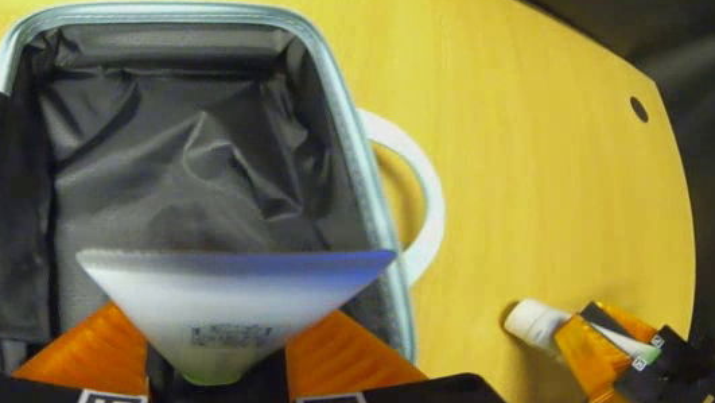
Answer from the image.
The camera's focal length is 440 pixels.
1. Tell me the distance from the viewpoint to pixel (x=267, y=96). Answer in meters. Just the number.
0.322
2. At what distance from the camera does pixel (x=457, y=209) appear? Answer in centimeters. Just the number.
38.8
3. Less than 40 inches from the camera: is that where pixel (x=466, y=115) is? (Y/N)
Y
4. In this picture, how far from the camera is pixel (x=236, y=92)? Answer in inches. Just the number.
12.2
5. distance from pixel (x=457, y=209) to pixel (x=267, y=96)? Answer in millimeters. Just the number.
202
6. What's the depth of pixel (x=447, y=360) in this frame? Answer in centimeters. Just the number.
33.2
